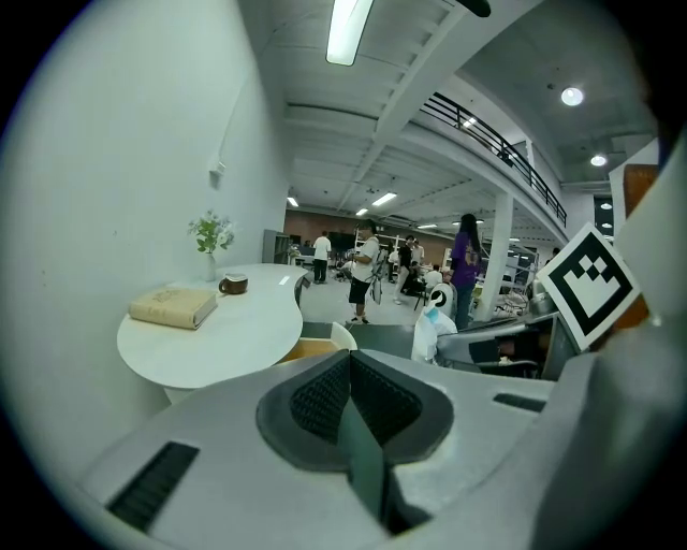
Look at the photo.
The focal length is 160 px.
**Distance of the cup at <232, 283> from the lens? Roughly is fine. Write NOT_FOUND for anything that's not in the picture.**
525 mm

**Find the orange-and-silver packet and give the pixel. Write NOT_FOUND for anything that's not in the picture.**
NOT_FOUND

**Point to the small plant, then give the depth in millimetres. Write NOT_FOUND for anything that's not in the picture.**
<212, 235>, 542 mm

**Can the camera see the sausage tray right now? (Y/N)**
N

